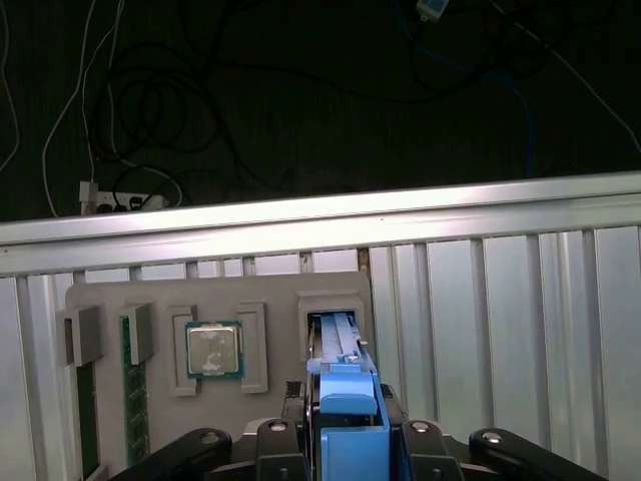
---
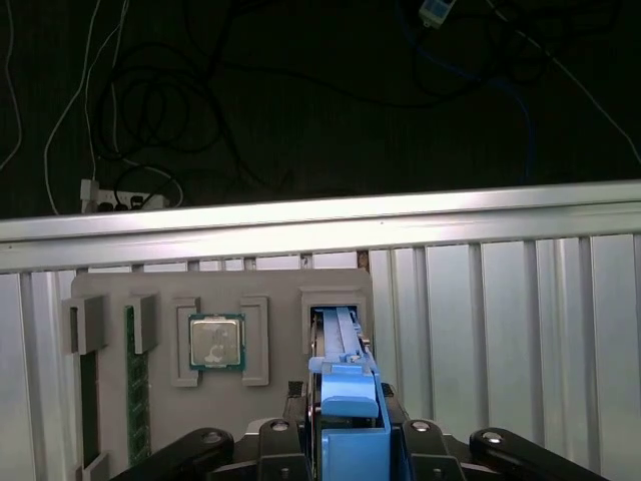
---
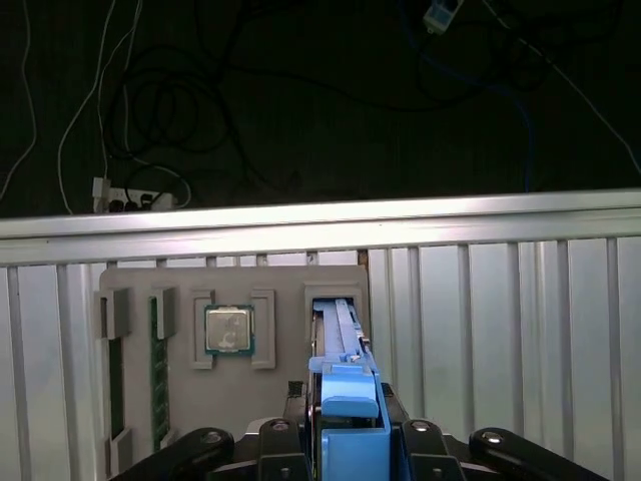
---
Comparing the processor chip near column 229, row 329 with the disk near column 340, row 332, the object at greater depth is the processor chip.
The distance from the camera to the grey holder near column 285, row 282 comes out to 30.8 centimeters.
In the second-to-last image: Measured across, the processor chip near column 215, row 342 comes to 3.6 centimeters.
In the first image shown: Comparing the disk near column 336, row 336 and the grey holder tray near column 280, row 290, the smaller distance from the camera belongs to the disk.
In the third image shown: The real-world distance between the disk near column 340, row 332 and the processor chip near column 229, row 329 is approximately 13.3 centimeters.
